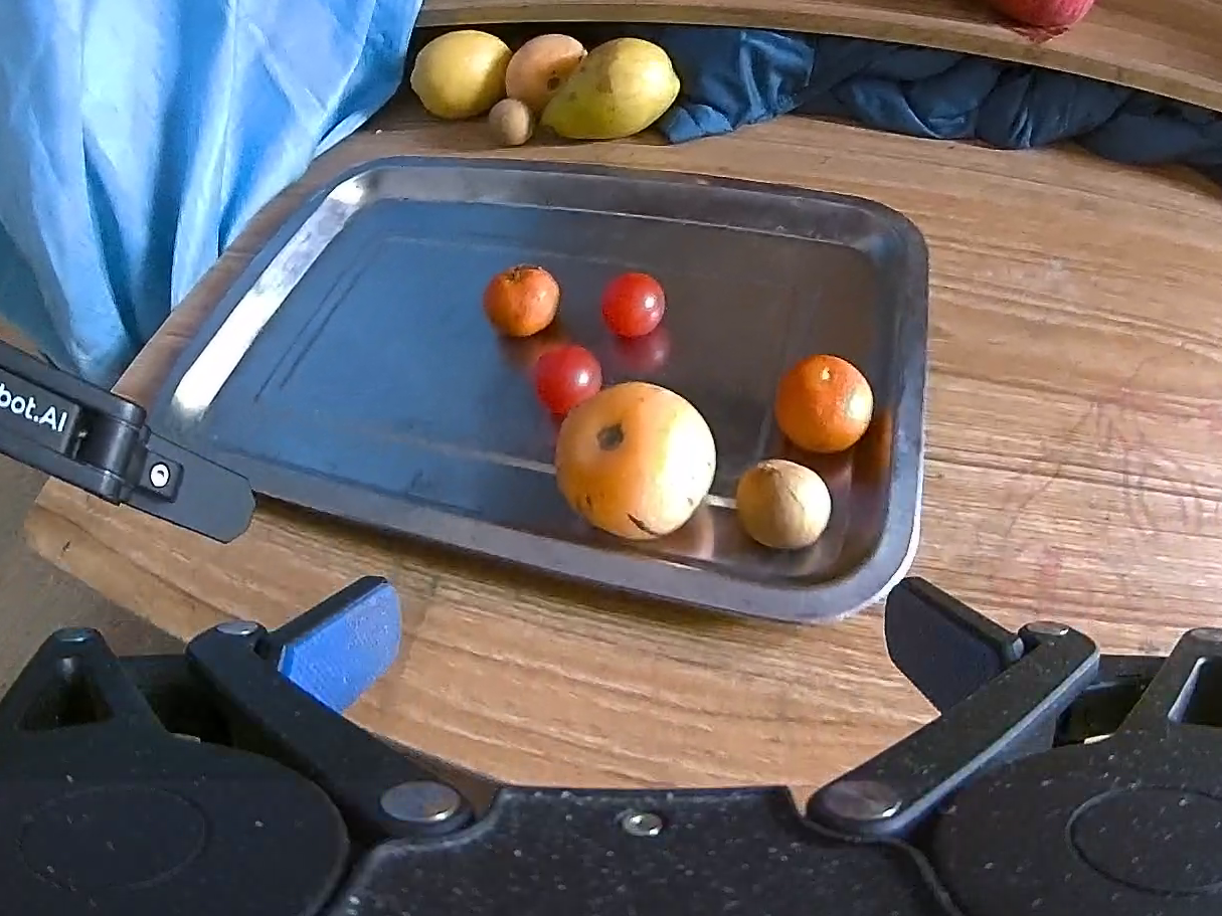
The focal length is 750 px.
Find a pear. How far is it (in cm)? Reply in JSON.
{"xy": [615, 88], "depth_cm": 35.7}
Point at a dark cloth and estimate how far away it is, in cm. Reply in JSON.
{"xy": [987, 99], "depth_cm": 35.3}
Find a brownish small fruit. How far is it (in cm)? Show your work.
Position in the image: (782, 503)
Endpoints: (735, 491), (828, 520)
Apparent size = sqrt((828 - 735)^2 + (520 - 491)^2) = 97 px
Physical size ≈ 2.9 cm
Depth = focal length * physical size / apparent size = 750 * 2.9 / 97 = 22.4 cm
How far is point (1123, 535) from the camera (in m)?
0.214
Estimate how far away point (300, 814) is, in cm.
5.1
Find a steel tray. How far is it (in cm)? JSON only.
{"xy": [313, 254], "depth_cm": 34.5}
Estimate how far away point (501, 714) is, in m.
0.202
